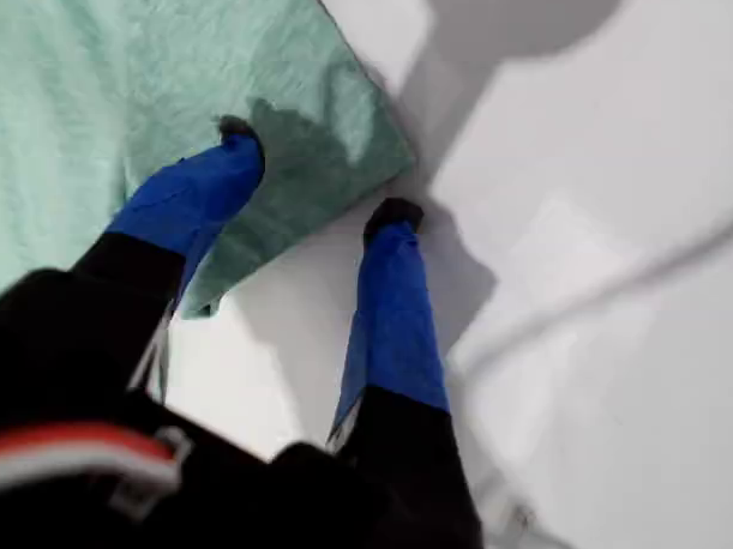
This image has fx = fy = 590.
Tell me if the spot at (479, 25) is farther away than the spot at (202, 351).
no

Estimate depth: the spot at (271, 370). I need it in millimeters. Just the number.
215

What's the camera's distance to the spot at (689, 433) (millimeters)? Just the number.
148

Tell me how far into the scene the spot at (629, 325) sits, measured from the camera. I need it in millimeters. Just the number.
146

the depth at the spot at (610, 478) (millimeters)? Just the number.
161

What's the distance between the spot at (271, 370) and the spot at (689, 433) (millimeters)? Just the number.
134

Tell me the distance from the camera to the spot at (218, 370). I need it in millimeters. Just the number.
229

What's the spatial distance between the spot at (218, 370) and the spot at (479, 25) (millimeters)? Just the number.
156

